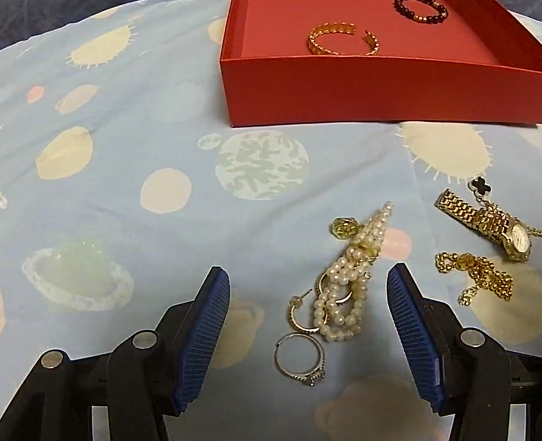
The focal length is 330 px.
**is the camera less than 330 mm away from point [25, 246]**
Yes.

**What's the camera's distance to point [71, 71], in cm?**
Its depth is about 24.4 cm.

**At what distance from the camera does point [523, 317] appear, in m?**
Roughly 0.130 m.

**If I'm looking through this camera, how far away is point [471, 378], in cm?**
It's about 6.2 cm away.

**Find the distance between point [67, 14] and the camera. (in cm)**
It's about 60.8 cm away.

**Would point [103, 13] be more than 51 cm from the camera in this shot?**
No.

